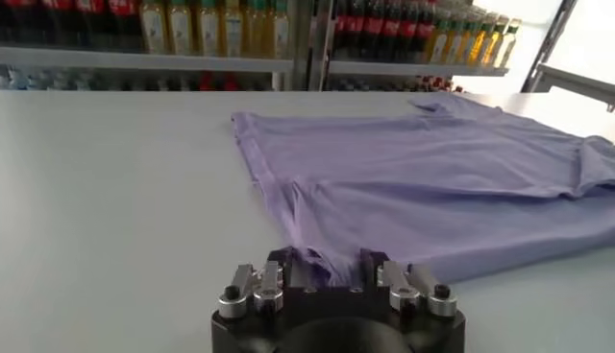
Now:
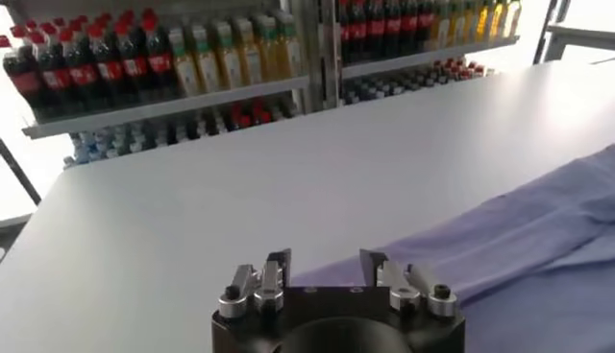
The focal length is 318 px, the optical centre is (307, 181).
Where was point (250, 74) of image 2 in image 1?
[228, 44]
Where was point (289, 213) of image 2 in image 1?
[236, 200]
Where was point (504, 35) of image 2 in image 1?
[495, 64]
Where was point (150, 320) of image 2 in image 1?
out of view
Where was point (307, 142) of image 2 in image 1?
[277, 119]
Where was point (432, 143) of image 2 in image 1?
[428, 147]
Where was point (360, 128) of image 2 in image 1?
[345, 116]
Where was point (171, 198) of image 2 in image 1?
[74, 152]
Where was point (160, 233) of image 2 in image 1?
[35, 197]
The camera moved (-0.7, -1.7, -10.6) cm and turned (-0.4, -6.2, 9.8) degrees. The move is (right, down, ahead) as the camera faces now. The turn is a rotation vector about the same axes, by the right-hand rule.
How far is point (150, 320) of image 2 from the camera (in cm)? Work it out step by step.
In image 1: out of view, so can't triangulate
Estimated depth: about 28.0 cm
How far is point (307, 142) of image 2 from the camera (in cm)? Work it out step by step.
In image 1: (277, 119)
Lens distortion: small
Corrected for the turn = (277, 119) rotated by (0.4, 6.2, -9.8) degrees = (301, 120)
Disparity in y = 120 - 142 = -22 px
Pixels from centre = 120 - 181 = -61 px
Depth = (focal length * move down - pixels from centre * move ahead) / disparity = (318 * (-1.7) - (-61) * (-10.6)) / (-22) = (-540.6 - 646.6) / (-22) = -1187.2 / (-22) = 54.0 cm
